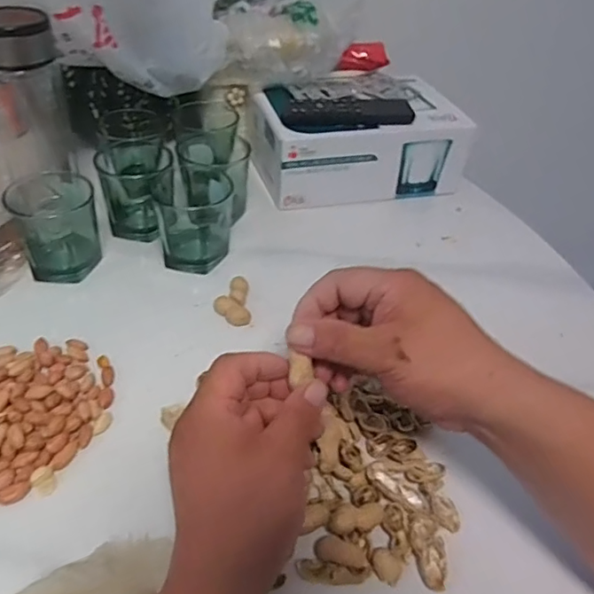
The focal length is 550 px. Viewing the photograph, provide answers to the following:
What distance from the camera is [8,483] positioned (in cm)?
34.8

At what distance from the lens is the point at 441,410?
11.73 inches

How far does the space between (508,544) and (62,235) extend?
43.2 cm

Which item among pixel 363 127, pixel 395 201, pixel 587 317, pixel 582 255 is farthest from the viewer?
pixel 582 255

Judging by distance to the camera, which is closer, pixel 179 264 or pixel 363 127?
pixel 179 264

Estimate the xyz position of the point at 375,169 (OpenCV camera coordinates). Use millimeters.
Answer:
(89, -146, 635)

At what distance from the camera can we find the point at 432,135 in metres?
0.619

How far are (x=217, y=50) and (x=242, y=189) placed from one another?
0.168 meters

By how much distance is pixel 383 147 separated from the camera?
0.615 metres

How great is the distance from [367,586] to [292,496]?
9.4cm

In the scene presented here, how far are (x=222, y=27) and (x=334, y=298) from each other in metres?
0.457

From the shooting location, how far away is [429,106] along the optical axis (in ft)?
2.167

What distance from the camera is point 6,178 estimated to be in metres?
0.494

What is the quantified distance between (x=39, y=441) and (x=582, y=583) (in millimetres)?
351

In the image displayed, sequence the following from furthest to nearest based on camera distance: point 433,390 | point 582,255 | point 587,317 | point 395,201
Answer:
point 582,255 > point 395,201 > point 587,317 > point 433,390

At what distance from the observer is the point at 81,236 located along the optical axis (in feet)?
1.660

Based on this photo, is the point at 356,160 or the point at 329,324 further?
the point at 356,160

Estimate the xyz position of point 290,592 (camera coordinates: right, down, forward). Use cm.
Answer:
(-0.4, 16.8, 31.7)

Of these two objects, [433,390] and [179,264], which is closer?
[433,390]

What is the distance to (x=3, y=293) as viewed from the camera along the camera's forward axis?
487mm

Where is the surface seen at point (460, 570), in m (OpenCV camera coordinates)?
(0.098, 0.164, 0.341)

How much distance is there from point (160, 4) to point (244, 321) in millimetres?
350

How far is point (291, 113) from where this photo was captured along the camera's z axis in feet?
1.915
